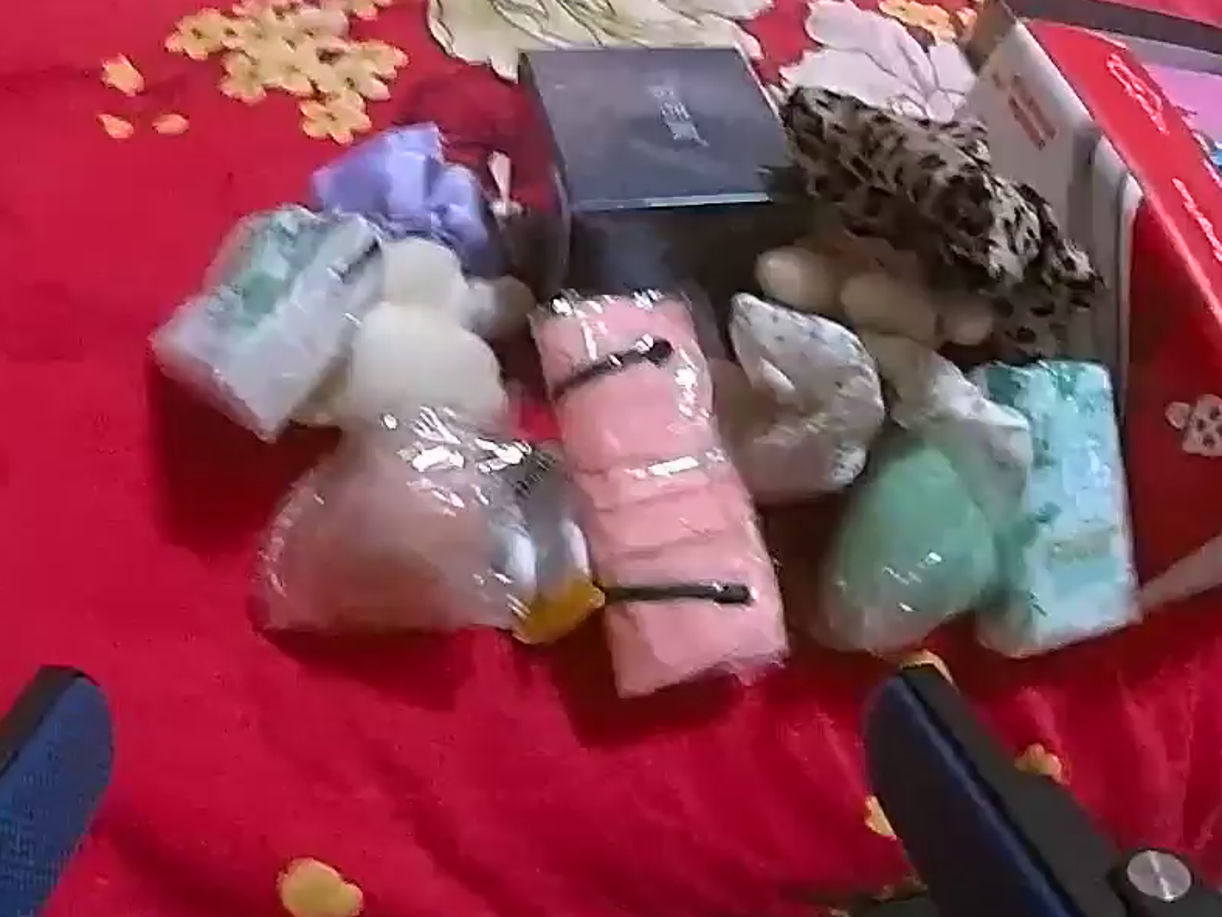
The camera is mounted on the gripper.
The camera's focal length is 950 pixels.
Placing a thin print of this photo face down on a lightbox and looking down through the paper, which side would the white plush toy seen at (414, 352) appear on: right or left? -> Right
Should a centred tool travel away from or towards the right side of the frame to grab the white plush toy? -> Away from
